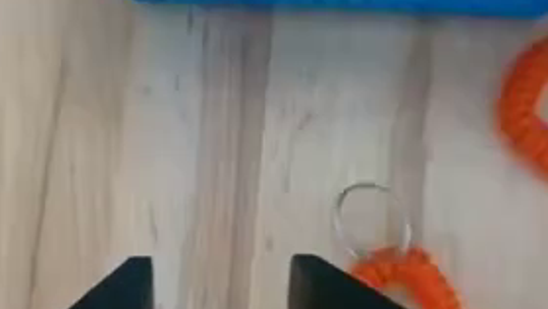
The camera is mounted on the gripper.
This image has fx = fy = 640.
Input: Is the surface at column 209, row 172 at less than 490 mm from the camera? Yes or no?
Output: yes
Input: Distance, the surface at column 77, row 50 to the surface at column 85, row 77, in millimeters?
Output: Looks like 11 mm.
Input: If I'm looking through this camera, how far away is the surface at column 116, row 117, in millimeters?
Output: Around 206 mm.
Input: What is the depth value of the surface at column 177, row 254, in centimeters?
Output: It's roughly 19.7 cm from the lens.
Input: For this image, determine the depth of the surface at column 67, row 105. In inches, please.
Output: Close to 8.2 in.
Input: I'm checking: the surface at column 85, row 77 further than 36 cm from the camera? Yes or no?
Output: no
